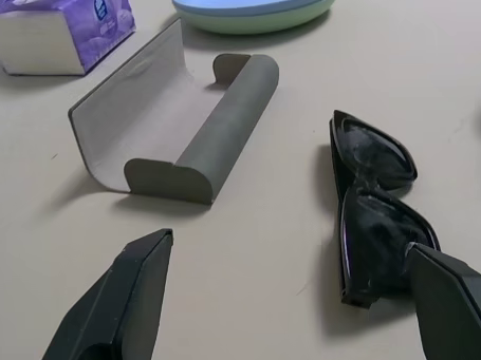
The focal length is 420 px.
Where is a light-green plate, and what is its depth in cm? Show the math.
Position in the image: (252, 24)
Opposite edges: (191, 24), (328, 8)
Apparent size = √((328 - 191)² + (24 - 8)²) = 138 px
True size ≈ 14.0 cm
Distance from the camera = focal length × true size / apparent size = 420 × 14.0 / 138 = 42.6 cm
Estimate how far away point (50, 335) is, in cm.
19.1
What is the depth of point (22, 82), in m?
0.399
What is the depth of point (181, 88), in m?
0.340
